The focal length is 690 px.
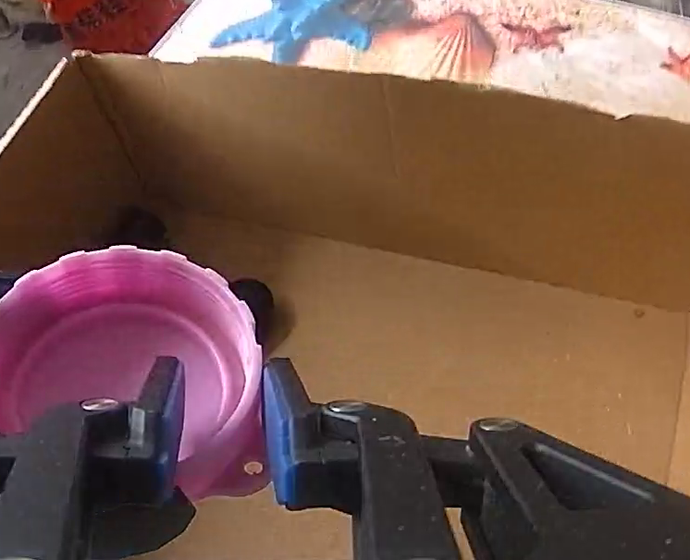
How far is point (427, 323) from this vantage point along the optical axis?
334mm

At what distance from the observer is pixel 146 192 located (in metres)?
0.377

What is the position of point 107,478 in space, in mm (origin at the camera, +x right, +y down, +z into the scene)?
(-33, 29, 91)

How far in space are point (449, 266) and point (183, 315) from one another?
20.6 centimetres

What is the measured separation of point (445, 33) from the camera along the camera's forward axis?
438mm

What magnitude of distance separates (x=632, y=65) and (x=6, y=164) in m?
0.369

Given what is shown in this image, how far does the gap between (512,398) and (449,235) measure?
83 mm

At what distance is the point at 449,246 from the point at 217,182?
12.3cm

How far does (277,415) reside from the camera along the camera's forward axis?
0.112 metres

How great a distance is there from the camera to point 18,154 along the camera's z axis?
11.07 inches

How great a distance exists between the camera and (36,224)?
301 mm

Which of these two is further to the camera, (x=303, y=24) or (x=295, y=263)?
(x=303, y=24)

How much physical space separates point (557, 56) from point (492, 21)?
0.055 m

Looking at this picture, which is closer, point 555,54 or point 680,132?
point 680,132

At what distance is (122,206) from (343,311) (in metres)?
0.133

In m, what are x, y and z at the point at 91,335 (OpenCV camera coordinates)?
(-0.060, 0.014, 0.158)

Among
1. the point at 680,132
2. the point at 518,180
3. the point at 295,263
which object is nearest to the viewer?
the point at 680,132

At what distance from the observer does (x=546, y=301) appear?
32.9cm

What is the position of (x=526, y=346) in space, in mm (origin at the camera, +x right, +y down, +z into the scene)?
(87, 32, 319)

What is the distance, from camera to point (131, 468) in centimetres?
9.2

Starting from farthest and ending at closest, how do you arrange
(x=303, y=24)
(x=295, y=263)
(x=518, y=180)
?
(x=303, y=24) > (x=295, y=263) > (x=518, y=180)

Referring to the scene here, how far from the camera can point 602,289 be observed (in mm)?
321

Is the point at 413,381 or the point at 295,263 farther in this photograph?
the point at 295,263
